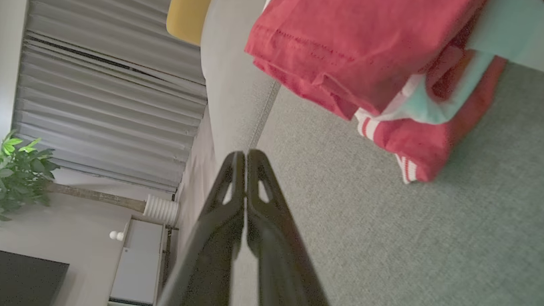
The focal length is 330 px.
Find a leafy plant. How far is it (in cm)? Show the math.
Pixel: (15, 172)
Edges: (3, 140), (26, 204)
Apparent size = √((26 - 3)² + (204 - 140)²) = 68 px
Actual size ≈ 66.0 cm
Distance = focal length · actual size / apparent size = 330 · 66.0 / 68 = 320.3 cm
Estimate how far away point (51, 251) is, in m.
2.83
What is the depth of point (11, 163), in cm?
302.8
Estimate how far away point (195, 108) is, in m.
3.89
